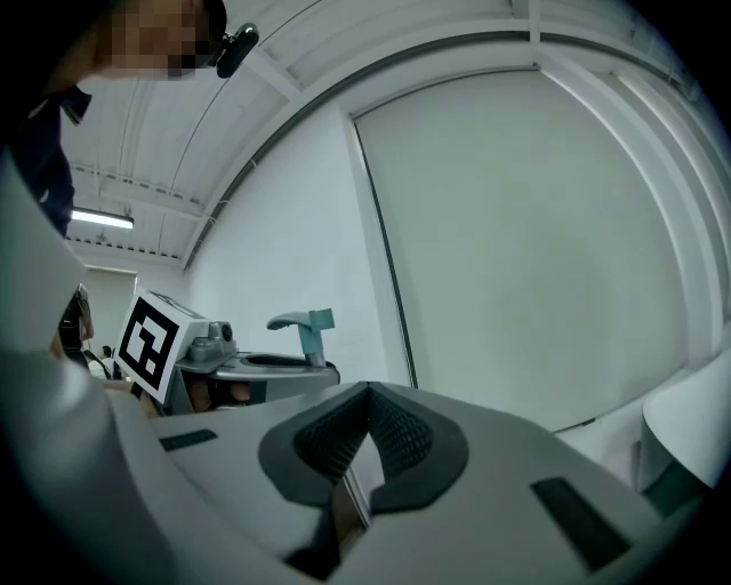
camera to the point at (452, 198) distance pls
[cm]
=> about 66.2 cm
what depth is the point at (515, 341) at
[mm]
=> about 515 mm
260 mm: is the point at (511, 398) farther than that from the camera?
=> yes
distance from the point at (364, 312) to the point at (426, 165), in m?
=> about 0.785 m
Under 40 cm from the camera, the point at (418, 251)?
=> no
